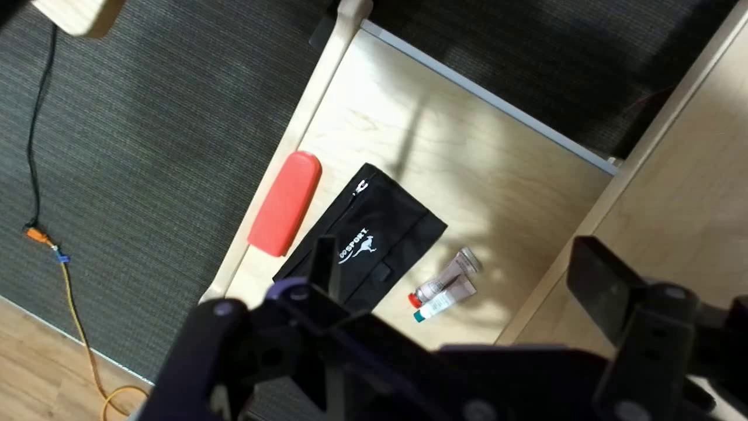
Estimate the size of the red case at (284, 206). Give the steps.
Physical size ≈ 11.4 cm
Endpoints: (263, 250), (311, 154)
Size in pixels = √((311 − 263)² + (250 − 154)²) = 107 px
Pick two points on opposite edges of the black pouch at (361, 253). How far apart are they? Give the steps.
Physical size ≈ 10.3 cm
Endpoints: (319, 218), (395, 281)
Size in pixels = √((395 − 319)² + (281 − 218)²) = 99 px
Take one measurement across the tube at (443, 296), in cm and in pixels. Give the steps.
Physical size ≈ 6.8 cm
Endpoints: (414, 312), (470, 282)
Size in pixels = √((470 − 414)² + (312 − 282)²) = 64 px
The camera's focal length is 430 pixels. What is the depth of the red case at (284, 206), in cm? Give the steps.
Depth = focal length × physical size ÷ size in pixels = 430 × 11.4 ÷ 107 = 45.8 cm
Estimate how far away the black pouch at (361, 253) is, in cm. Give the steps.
Depth = focal length × physical size ÷ size in pixels = 430 × 10.3 ÷ 99 = 44.7 cm
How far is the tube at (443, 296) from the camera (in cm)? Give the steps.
Depth = focal length × physical size ÷ size in pixels = 430 × 6.8 ÷ 64 = 45.7 cm
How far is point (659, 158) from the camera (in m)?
0.314
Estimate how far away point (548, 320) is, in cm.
35.9
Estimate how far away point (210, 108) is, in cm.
118.4
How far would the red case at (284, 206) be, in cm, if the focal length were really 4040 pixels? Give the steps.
Depth = focal length × physical size ÷ size in pixels = 4040 × 11.4 ÷ 107 = 430.4 cm
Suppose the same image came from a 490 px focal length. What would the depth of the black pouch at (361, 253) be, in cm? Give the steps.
Depth = focal length × physical size ÷ size in pixels = 490 × 10.3 ÷ 99 = 51.0 cm
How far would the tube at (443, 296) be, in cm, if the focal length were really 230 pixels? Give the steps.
Depth = focal length × physical size ÷ size in pixels = 230 × 6.8 ÷ 64 = 24.4 cm
